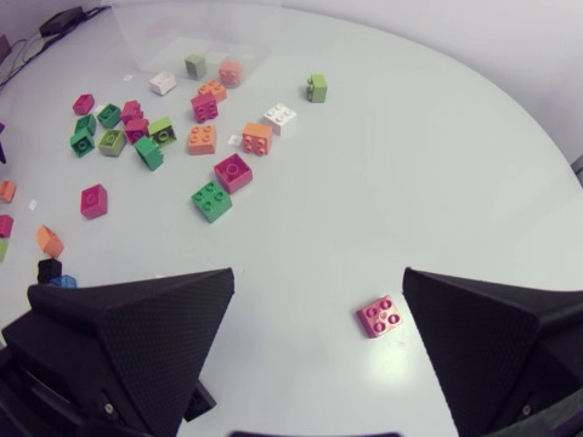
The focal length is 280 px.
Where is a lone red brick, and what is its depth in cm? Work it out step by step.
Position in the image: (378, 317)
Endpoints: (361, 326), (395, 308)
Apparent span = sqrt((395 - 361)**2 + (326 - 308)**2) = 38 px
True span ~ 3.5 cm
Distance = focal length * true span / apparent span = 280 * 3.5 / 38 = 25.8 cm
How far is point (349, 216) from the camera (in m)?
0.305
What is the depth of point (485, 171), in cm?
37.7
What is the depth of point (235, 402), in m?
0.197
